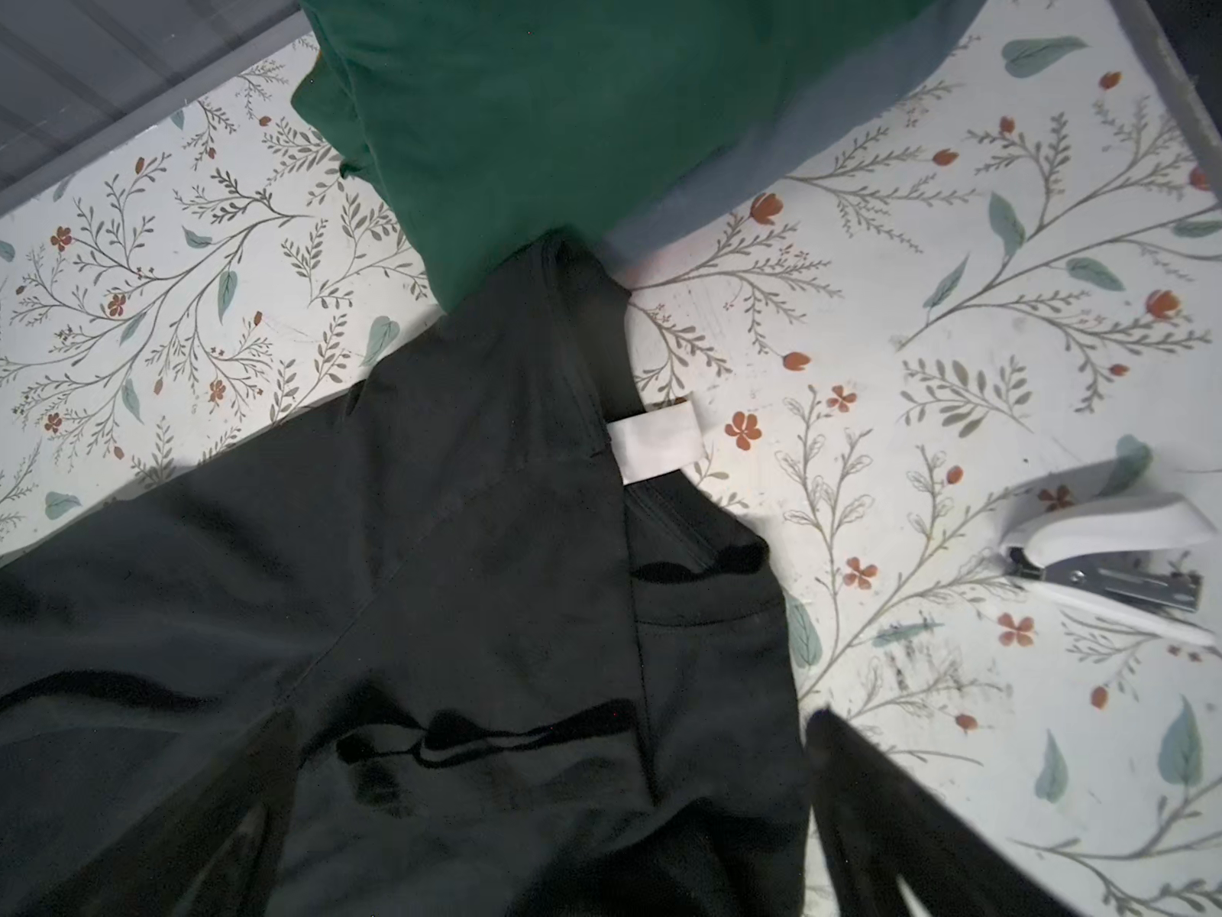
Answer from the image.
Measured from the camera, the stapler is 7.8 inches away.
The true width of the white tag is 1.2 inches.
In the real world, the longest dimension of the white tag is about 1.7 inches.
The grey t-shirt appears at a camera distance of 9.1 inches.
